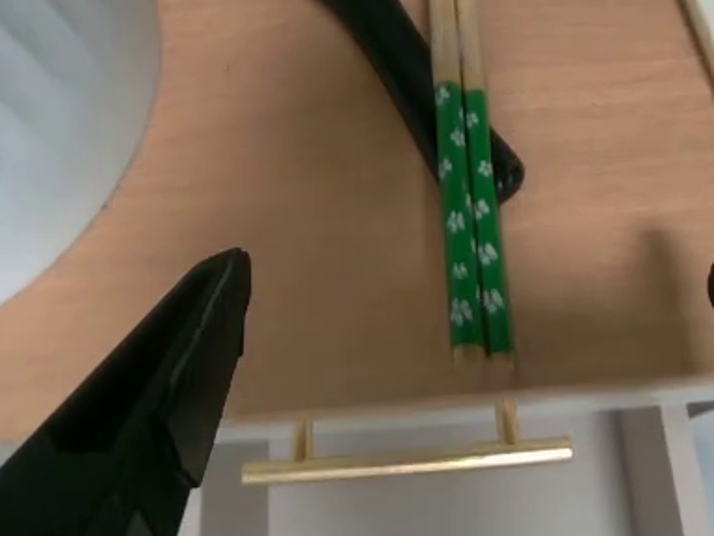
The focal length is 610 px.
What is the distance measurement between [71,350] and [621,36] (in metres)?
0.183

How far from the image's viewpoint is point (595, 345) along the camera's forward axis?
5.87 inches

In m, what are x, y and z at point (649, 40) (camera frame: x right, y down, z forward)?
(0.087, -0.068, 0.173)

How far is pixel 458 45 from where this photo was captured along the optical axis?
182 millimetres

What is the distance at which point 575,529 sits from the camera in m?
0.485

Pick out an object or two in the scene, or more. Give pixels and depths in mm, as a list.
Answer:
- black utensil [378,36]: 188 mm

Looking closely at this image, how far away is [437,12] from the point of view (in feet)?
0.618

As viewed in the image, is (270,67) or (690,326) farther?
(270,67)

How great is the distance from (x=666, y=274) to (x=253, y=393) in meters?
0.113

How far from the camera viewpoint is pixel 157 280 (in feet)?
0.593

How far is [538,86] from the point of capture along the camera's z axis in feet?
0.579

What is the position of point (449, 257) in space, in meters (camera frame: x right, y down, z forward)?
(0.024, -0.003, 0.158)

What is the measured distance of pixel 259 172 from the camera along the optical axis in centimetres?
18.7

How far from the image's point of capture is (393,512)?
1.740ft

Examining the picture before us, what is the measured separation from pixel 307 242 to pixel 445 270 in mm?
40

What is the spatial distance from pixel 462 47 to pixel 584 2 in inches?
1.68
